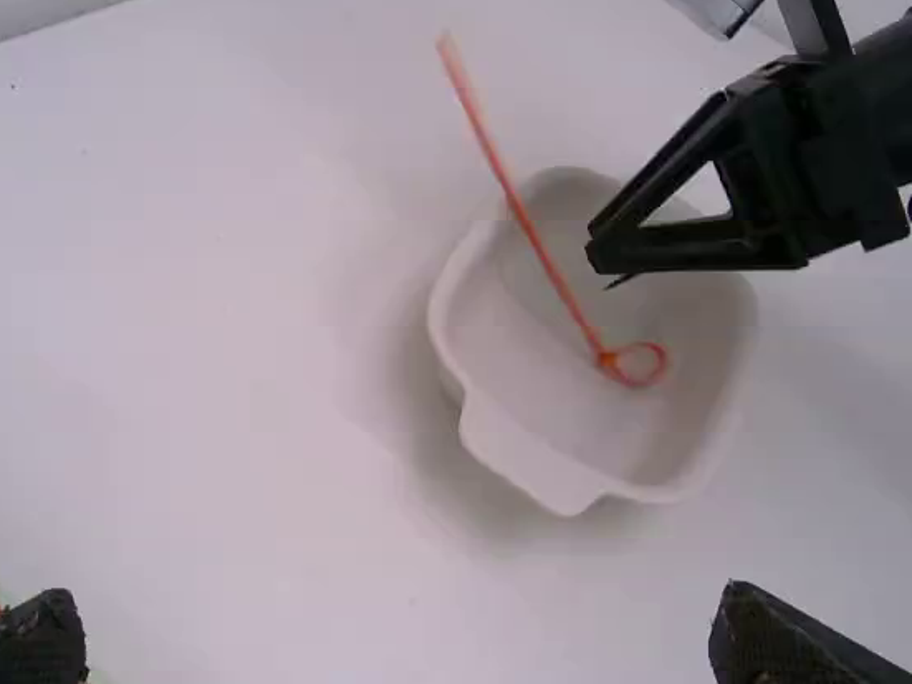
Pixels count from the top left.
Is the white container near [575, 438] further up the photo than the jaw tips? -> Yes.
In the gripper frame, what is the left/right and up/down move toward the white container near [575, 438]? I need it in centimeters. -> It's 8.4 cm to the right and 8.5 cm down.
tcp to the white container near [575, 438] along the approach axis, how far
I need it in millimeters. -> 195 mm in the pointing direction.
